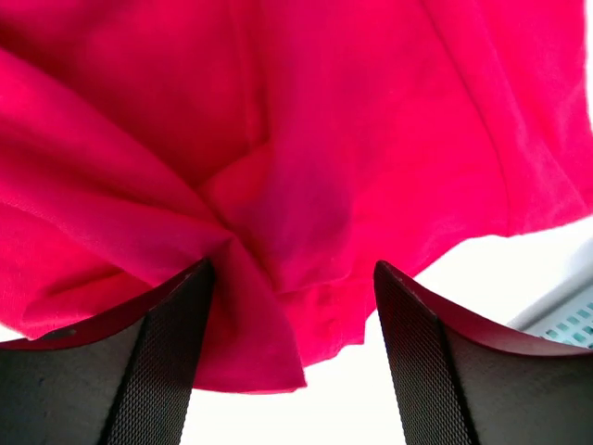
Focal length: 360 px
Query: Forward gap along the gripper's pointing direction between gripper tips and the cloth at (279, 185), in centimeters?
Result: 2 cm.
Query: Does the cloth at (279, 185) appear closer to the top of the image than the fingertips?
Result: Yes.
